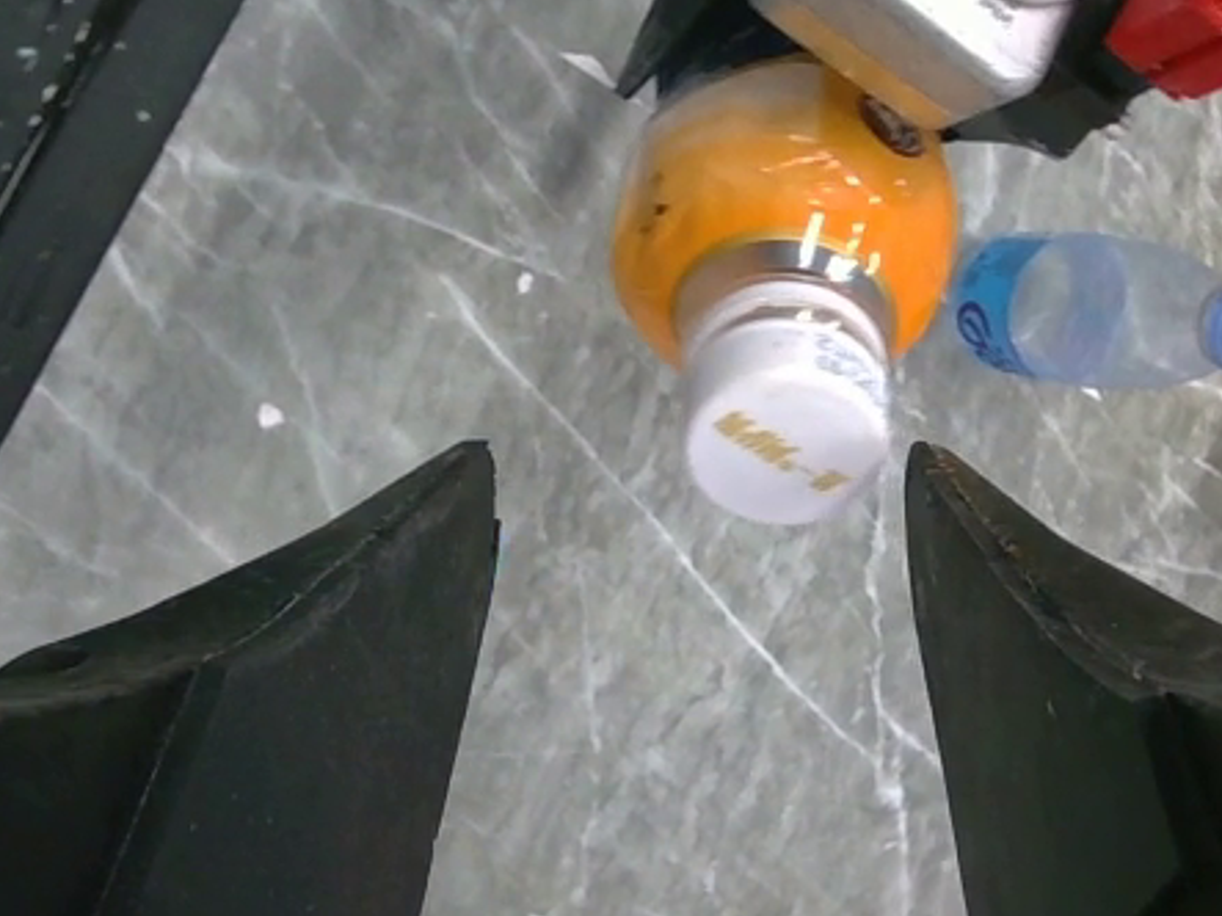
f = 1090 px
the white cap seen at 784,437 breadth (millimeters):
28
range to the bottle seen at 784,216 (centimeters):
16.9
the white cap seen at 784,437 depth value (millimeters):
151
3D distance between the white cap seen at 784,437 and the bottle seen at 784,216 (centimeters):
3.7
